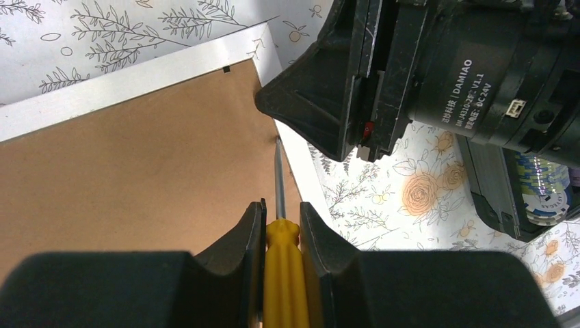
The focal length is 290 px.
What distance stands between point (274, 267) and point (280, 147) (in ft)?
0.43

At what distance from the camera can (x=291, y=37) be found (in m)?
0.23

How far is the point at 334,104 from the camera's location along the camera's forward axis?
0.16 meters

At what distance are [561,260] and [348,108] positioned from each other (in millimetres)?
409

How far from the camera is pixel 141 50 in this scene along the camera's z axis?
0.662ft

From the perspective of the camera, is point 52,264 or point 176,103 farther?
point 176,103

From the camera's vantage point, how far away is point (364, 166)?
0.27m

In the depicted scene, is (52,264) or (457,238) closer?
(52,264)

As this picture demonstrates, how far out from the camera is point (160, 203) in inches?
8.14

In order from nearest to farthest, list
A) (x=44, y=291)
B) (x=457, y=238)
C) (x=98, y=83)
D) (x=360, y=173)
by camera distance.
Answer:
(x=44, y=291)
(x=98, y=83)
(x=360, y=173)
(x=457, y=238)

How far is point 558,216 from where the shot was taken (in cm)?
25.8

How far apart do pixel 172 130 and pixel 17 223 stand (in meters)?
0.11

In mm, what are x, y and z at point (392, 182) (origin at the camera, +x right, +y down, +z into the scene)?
(95, 15, 276)

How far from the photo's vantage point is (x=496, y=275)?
1.27 inches

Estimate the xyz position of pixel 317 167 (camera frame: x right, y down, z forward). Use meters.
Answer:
(0.022, 0.000, 0.254)

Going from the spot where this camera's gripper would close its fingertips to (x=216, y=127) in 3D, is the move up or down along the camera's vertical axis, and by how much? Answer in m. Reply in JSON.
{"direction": "up", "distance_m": 0.047}

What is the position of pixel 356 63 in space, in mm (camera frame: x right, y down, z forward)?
(28, -45, 128)

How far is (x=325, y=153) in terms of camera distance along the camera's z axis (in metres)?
0.17

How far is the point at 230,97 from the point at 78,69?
10.2 centimetres

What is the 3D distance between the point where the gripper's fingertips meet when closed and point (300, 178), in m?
0.09

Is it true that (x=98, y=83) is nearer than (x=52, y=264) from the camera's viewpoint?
No

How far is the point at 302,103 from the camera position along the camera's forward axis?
0.18 metres

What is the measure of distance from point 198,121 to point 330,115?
0.09 m

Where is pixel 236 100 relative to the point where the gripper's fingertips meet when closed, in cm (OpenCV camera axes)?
(-3.6, -6.5, 5.6)

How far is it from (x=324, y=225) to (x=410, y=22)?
82mm

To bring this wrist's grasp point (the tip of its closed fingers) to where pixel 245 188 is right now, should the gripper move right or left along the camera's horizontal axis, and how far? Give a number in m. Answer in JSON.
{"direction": "left", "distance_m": 0.032}

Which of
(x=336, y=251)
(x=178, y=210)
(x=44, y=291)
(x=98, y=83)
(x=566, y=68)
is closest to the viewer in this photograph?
(x=44, y=291)
